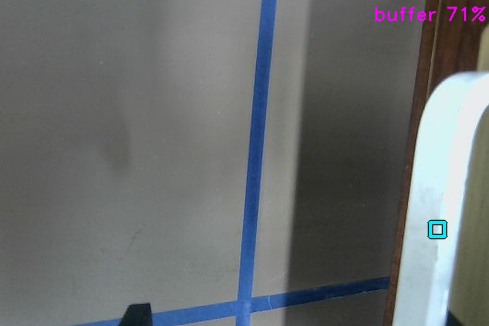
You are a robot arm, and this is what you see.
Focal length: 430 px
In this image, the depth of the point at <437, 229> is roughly 12 centimeters.
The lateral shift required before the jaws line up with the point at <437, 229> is 4 centimeters right.
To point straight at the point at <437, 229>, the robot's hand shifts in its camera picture up.
